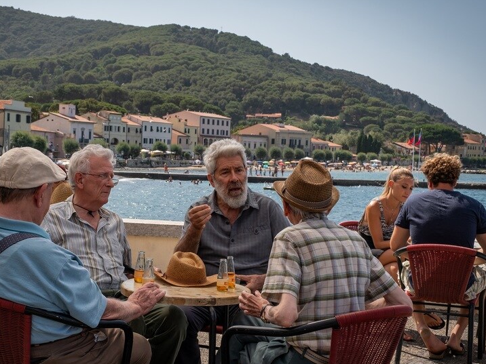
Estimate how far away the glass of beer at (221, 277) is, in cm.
313.5
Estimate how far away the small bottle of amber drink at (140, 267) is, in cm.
327.5
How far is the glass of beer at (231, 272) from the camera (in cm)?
318.4
